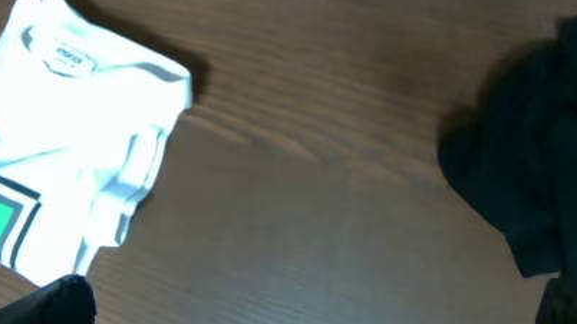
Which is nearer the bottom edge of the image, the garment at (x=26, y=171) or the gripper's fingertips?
the gripper's fingertips

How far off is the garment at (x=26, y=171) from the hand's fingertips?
34.8 centimeters

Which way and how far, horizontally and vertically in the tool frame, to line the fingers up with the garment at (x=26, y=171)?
left 22.2 centimeters, then down 11.2 centimeters

